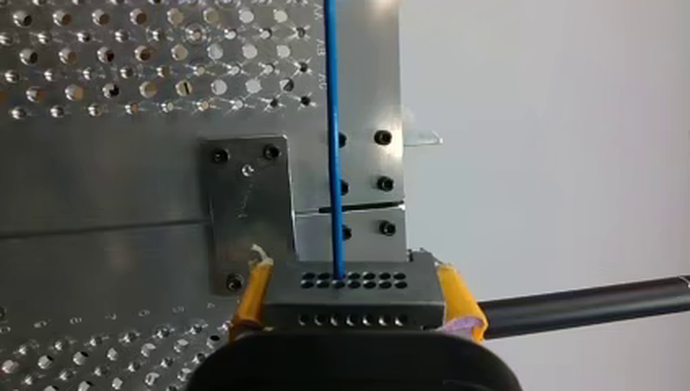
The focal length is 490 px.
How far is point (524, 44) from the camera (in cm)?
34.3
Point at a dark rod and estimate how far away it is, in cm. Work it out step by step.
Pixel: (563, 310)
Edge pixels: (584, 290), (588, 324)
Size in pixels = √((588 - 584)² + (324 - 290)²) = 34 px
Real size ≈ 2.7 cm
Depth = focal length · real size / size in pixels = 490 · 2.7 / 34 = 38.9 cm
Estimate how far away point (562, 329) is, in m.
0.401
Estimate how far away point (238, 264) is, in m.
0.309
